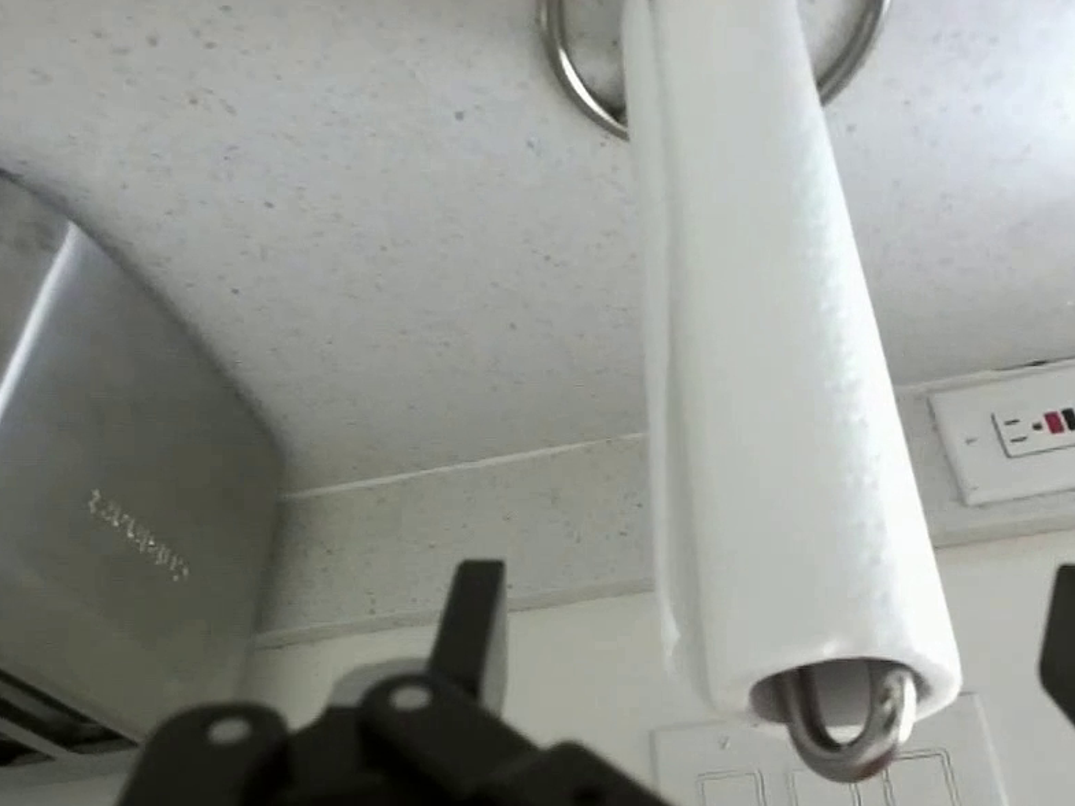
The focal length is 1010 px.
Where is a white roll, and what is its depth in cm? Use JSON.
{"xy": [795, 568], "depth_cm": 22.7}
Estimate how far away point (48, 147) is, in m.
0.447
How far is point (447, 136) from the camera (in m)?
0.450
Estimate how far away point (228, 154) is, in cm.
45.4
